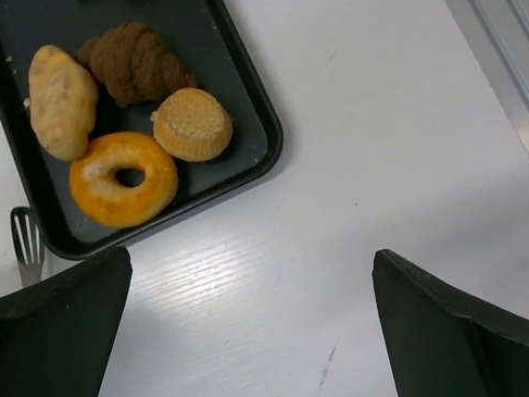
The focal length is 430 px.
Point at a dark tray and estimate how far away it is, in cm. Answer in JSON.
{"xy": [19, 10], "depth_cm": 44.1}
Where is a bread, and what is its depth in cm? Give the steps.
Pixel: (192, 125)
Endpoints: (165, 100), (219, 154)
Size in the image = √((219 - 165)² + (154 - 100)²) = 76 px
Physical size ≈ 6.4 cm
Distance from the camera = focal length × physical size / size in the image = 430 × 6.4 / 76 = 36.2 cm
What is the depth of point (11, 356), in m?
0.084
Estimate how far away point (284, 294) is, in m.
0.372
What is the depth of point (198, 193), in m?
0.390
